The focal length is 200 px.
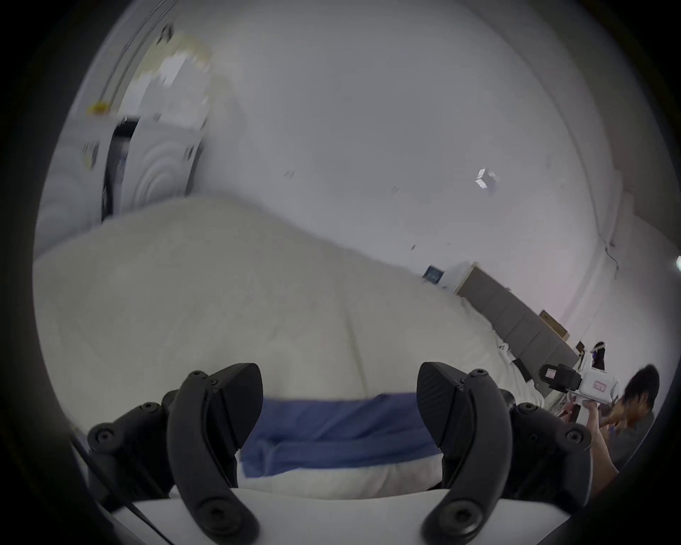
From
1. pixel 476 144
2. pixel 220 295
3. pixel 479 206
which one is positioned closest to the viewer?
pixel 220 295

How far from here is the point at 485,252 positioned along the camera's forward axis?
4.993 feet

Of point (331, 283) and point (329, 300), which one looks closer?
point (329, 300)

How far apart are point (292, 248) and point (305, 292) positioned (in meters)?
0.296

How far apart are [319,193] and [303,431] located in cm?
118.7

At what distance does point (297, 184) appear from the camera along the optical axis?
1133 mm

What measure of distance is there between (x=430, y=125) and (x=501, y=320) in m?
1.380

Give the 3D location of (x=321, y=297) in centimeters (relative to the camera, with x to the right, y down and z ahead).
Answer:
(-5.9, 7.5, 60.7)

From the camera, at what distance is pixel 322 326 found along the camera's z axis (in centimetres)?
49.6

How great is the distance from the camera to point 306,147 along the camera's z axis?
1.038 m

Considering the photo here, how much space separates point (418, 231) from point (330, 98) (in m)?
1.074

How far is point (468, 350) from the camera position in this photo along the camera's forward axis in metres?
0.739

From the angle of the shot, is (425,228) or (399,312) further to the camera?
(425,228)

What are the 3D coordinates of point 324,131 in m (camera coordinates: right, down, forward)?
(-0.097, -0.837, 1.003)

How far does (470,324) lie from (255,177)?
5.183ft

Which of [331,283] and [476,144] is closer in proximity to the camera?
[331,283]

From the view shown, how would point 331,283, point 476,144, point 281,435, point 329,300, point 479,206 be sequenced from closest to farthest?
point 281,435, point 329,300, point 331,283, point 476,144, point 479,206

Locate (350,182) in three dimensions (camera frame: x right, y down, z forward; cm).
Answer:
(5.9, -55.9, 116.7)

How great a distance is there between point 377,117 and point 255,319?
4.161 ft

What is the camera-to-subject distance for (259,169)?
1059 mm

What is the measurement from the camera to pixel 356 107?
945 millimetres

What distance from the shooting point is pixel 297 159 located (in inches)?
41.97

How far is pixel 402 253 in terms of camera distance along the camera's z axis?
1430mm
